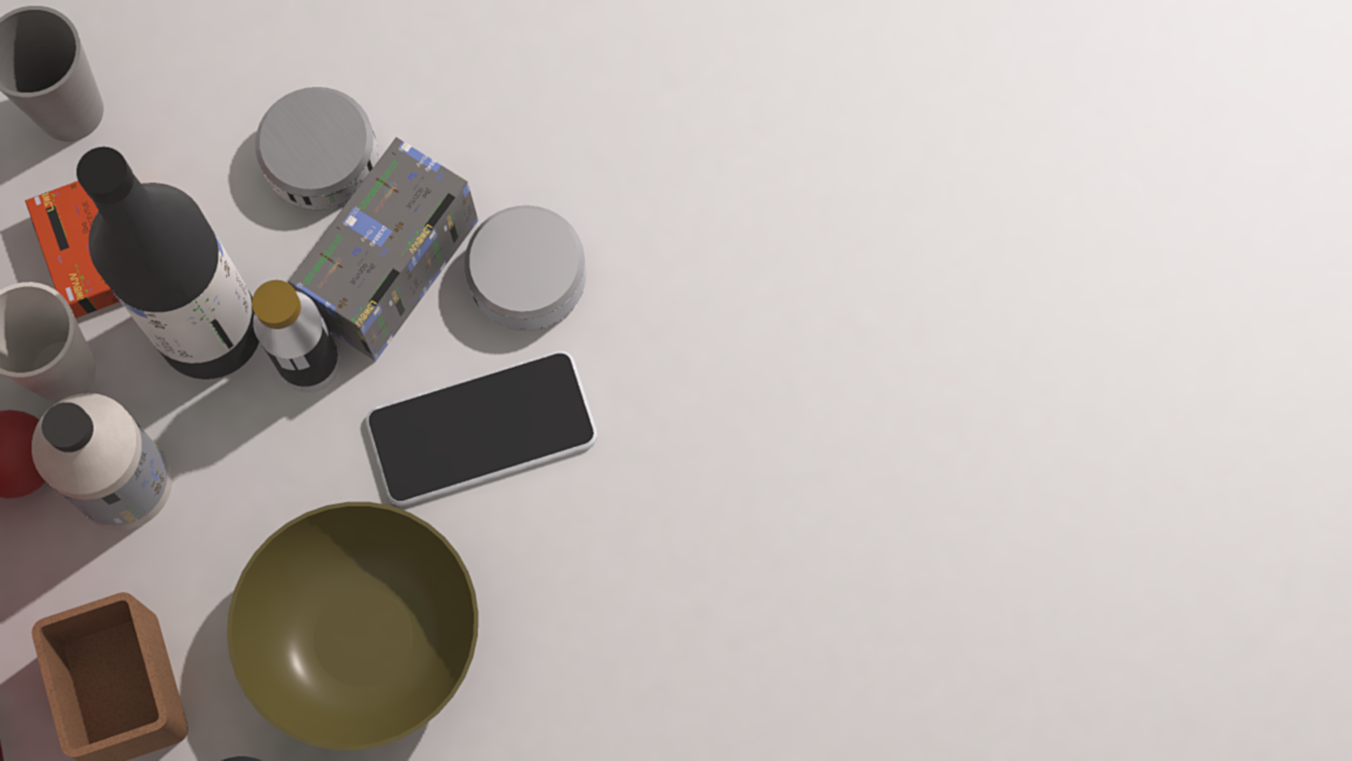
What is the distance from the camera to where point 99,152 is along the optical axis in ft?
4.40

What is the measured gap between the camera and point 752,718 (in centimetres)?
154.0

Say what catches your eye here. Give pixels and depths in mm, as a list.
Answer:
- bottle (295, 337): 1510 mm
- bin (109, 680): 1551 mm

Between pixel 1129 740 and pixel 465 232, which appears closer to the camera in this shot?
pixel 1129 740

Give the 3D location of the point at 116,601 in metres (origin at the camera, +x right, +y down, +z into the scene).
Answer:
(-0.371, 0.146, 1.506)

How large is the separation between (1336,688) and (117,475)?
2.714 feet

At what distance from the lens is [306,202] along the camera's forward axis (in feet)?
5.36

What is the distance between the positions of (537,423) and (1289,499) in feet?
1.73

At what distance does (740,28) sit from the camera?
1688mm

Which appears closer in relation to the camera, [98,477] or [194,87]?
[98,477]

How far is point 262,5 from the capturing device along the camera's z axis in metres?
1.70

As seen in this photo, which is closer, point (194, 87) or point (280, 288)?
point (280, 288)

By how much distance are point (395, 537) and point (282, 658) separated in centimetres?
11.1

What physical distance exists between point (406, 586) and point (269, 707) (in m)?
0.13

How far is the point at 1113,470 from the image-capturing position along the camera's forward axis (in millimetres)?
1586

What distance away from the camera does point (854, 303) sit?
162.5 cm

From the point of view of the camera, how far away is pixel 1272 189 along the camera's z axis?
1.65 metres

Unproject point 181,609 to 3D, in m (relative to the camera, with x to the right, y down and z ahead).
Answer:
(-0.341, 0.158, 1.567)
